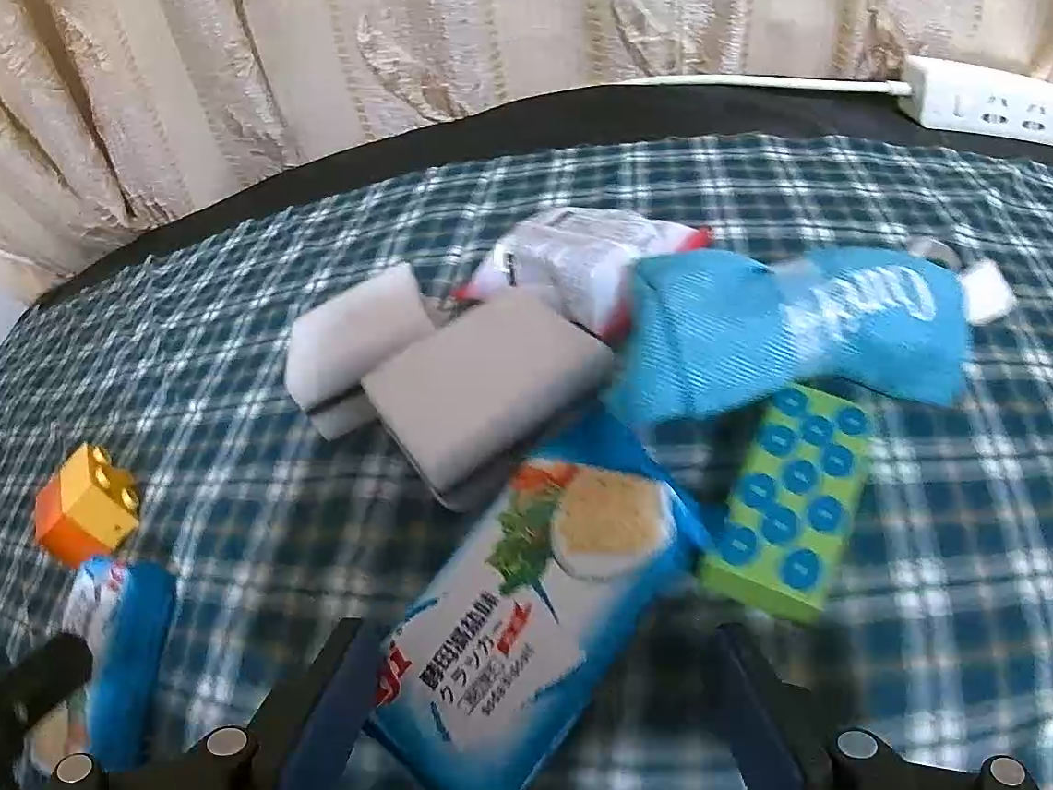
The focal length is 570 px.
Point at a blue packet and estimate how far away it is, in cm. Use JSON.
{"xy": [494, 662], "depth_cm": 10.9}
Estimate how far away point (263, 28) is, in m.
0.26
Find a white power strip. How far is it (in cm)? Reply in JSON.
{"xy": [955, 96], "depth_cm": 22.2}
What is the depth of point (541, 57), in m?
0.29
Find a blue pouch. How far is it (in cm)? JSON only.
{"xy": [724, 329], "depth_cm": 12.6}
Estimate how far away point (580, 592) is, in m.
0.11
